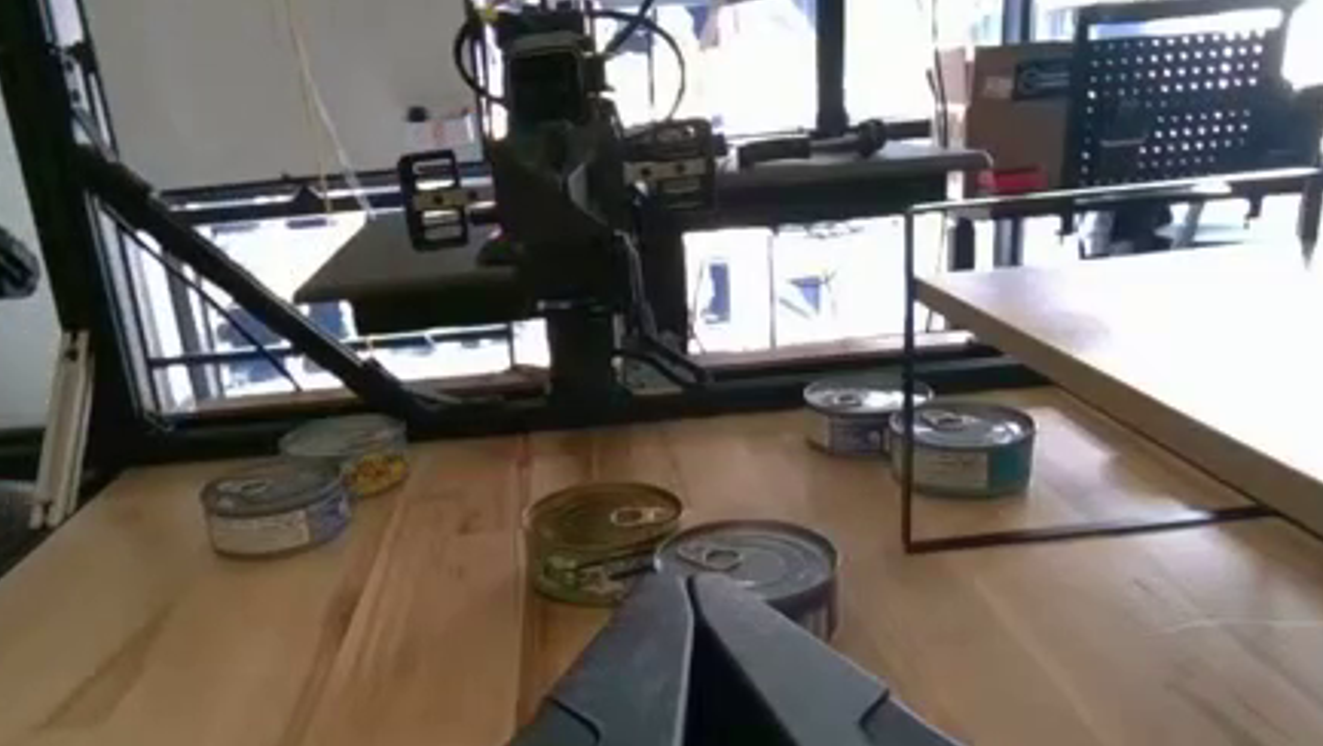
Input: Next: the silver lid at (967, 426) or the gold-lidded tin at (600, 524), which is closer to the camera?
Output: the gold-lidded tin
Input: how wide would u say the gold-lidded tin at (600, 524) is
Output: 6.9 centimeters
